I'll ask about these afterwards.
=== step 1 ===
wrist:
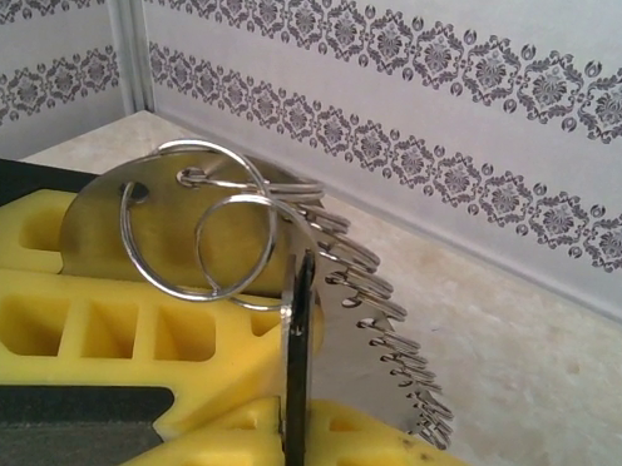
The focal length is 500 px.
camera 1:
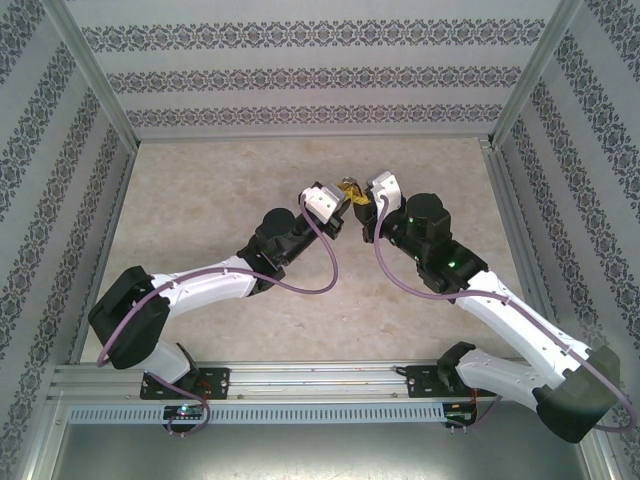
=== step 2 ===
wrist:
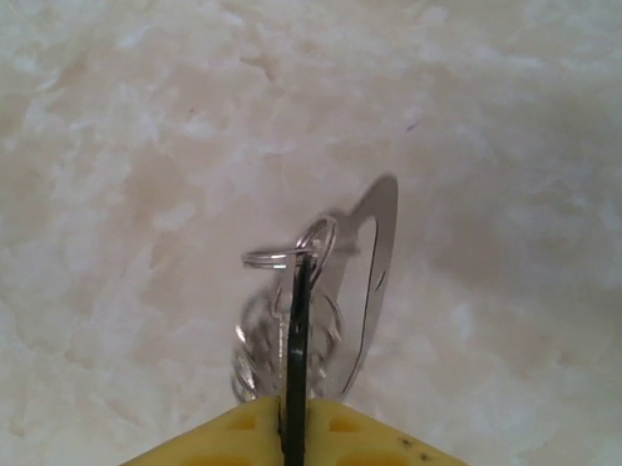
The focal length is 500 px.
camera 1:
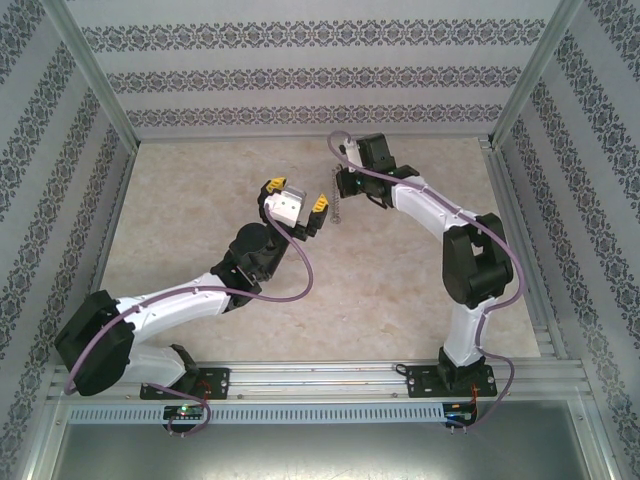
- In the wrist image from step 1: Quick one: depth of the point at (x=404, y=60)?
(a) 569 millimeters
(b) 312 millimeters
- (a) 569 millimeters
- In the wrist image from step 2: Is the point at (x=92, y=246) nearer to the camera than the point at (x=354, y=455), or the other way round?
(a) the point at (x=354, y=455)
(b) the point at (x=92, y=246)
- (a) the point at (x=354, y=455)
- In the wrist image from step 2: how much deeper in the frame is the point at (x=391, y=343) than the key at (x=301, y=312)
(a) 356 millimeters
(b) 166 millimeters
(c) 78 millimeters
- (b) 166 millimeters
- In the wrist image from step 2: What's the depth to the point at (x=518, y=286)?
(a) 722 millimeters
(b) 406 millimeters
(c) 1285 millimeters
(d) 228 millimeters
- (d) 228 millimeters
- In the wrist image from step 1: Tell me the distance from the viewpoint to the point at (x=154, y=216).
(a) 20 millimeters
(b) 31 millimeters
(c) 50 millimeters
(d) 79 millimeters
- (d) 79 millimeters
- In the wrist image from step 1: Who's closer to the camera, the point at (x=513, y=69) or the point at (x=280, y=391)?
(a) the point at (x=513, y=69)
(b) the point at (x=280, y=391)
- (b) the point at (x=280, y=391)
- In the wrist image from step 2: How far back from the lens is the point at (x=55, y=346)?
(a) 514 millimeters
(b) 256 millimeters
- (b) 256 millimeters
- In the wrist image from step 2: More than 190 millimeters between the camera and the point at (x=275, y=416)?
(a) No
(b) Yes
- (a) No
